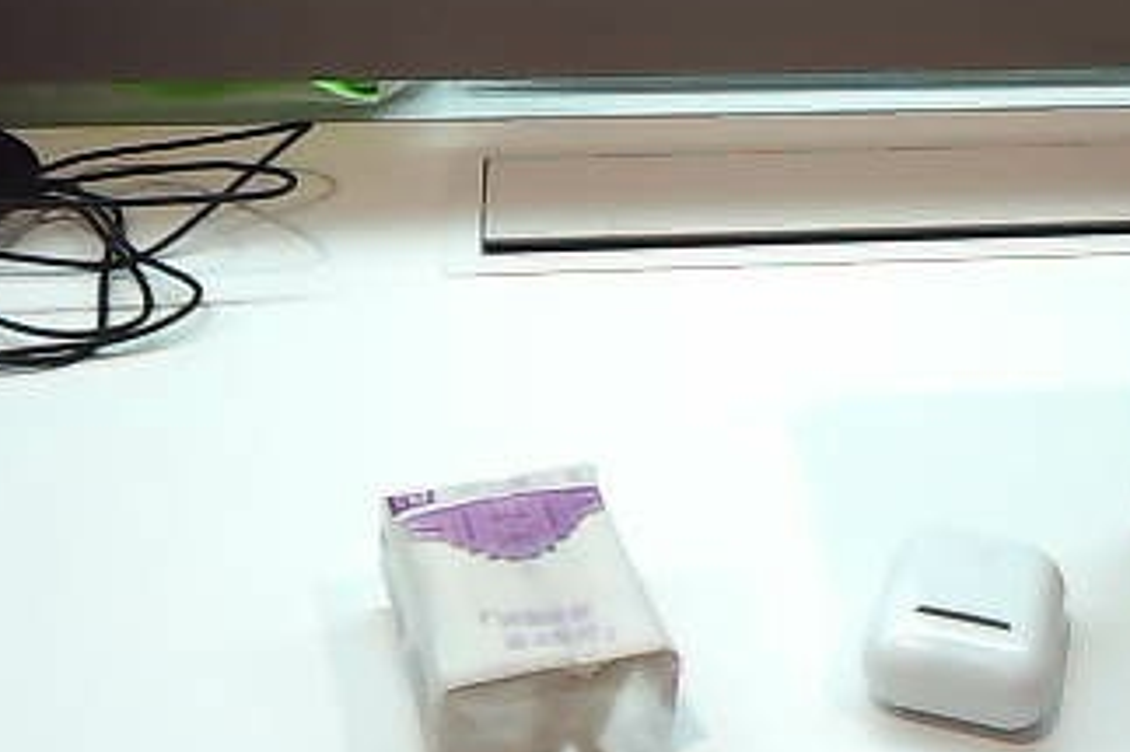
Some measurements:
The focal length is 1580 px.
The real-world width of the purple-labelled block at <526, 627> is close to 5.4 cm.
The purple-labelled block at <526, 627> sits 33.8 cm from the camera.
